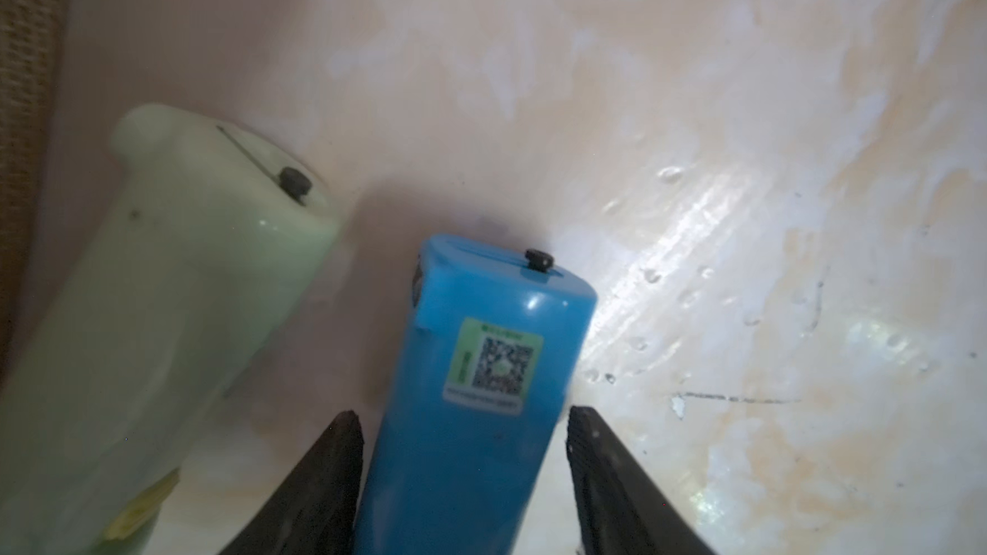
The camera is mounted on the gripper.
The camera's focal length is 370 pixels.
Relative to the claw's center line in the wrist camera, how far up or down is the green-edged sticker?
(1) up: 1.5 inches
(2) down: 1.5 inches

1

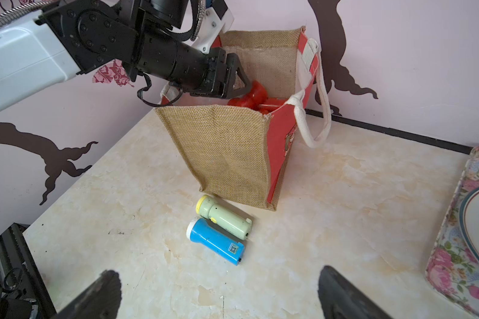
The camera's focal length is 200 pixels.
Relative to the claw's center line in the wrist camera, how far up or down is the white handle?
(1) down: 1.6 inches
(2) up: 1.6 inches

2

